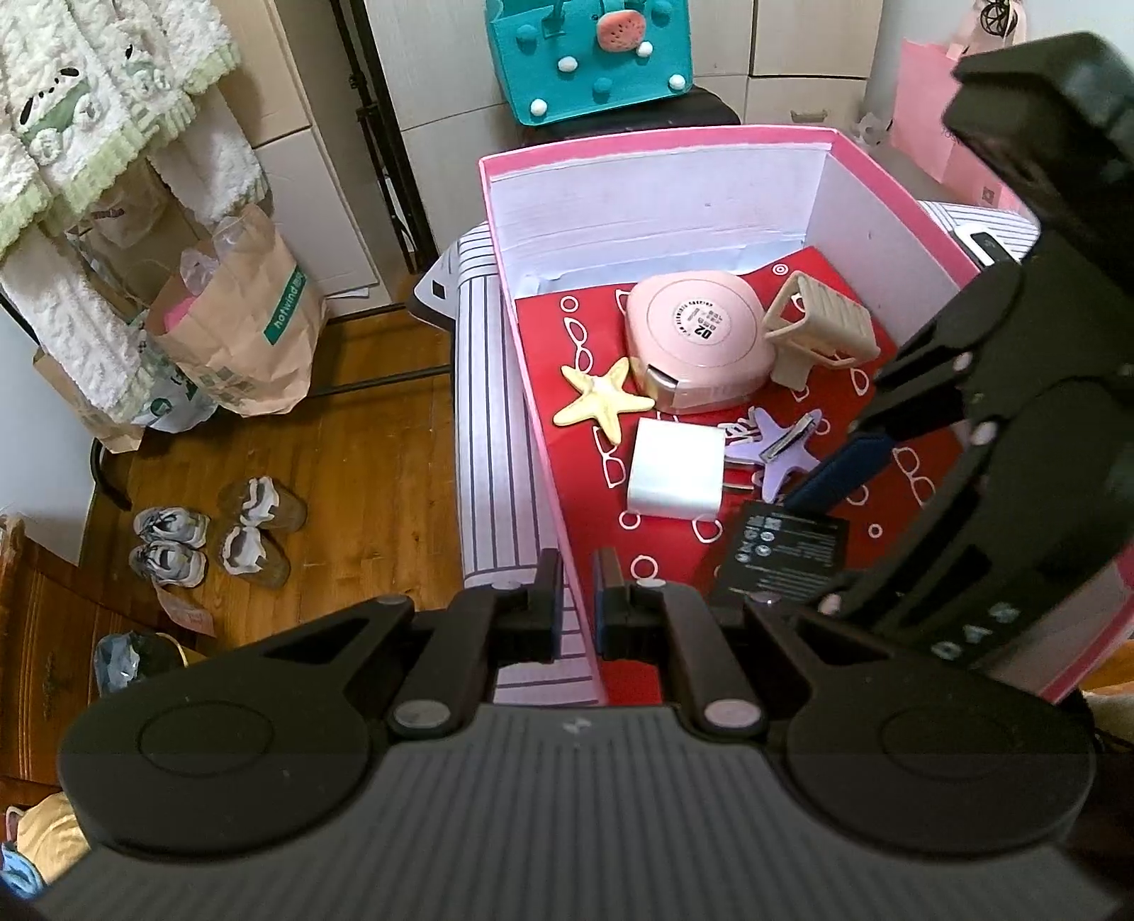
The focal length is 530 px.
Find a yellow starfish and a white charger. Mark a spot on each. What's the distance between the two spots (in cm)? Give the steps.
Yellow starfish: pixel (604, 397), depth ≈ 26.1 cm
White charger: pixel (679, 458), depth ≈ 22.9 cm
Difference across the image ≈ 4.3 cm
Depth difference = 26.1 − 22.9 = 3.2 cm
Distance = √(difference across the image² + depth difference²) = √(4.3² + 3.2²) = 5.4 cm
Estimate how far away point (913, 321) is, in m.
0.231
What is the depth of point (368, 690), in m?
0.067
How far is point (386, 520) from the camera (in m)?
0.973
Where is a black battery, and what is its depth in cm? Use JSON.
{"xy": [785, 555], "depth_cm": 19.0}
